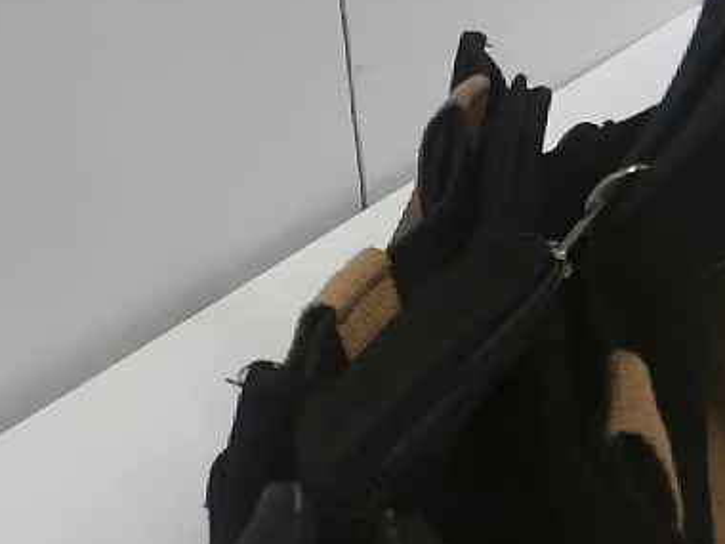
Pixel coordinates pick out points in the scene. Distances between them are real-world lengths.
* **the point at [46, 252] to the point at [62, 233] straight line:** 12mm
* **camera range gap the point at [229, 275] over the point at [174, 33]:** 93mm
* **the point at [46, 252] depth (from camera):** 461mm
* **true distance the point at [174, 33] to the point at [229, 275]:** 150mm
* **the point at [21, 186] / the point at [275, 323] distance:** 145mm
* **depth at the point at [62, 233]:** 462mm
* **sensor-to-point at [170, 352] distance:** 486mm
